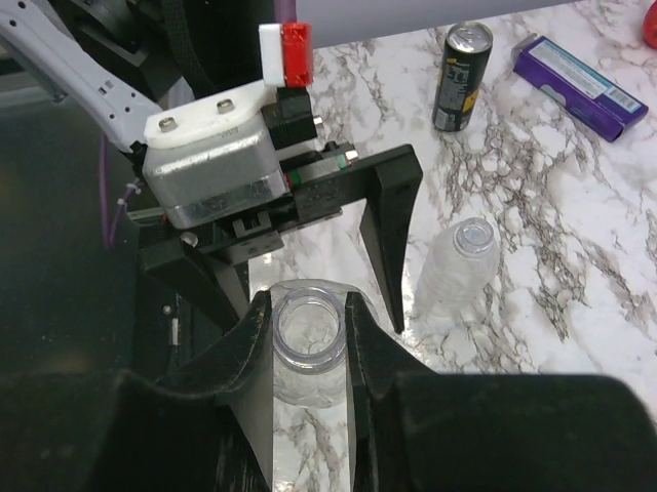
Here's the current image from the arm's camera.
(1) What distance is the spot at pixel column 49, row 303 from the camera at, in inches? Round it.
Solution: It's roughly 22 in from the lens.
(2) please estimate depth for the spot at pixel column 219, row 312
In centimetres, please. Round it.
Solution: It's roughly 22 cm from the lens.
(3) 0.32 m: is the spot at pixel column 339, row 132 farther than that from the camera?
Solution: Yes
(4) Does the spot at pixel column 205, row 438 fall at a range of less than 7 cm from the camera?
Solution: Yes
